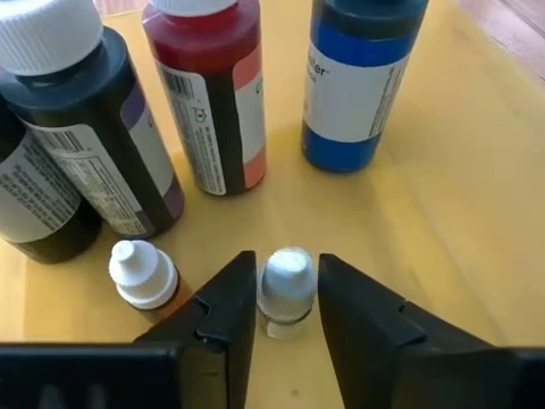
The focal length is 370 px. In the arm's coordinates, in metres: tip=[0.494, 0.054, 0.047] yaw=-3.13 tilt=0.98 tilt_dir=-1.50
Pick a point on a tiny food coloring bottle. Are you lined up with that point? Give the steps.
Tiny food coloring bottle: at (287, 290)
Spot straight below the gripper: (294, 272)
Offset right in the image ≈ -0.002 m
Offset up in the image ≈ -0.010 m
Image right, in the arm's axes = (cos(yaw), sin(yaw)) = (cos(-3.13), sin(-3.13)) = (-1.000, -0.012)
Image up, in the arm's axes = (-sin(yaw), cos(yaw)) = (0.012, -1.000)
Move = offset right × image right + offset up × image up = -0.002 × (-1.000, -0.012) + (-0.010) × (0.012, -1.000) = (0.002, 0.010) m
New position = tip + move = (0.494, 0.054) + (0.002, 0.010) = (0.496, 0.064) m
Distance to move = √(0.002² + 0.010²) = 0.010 m
Lined up (within 0.02 m)? 0.010 < 0.02, so yes
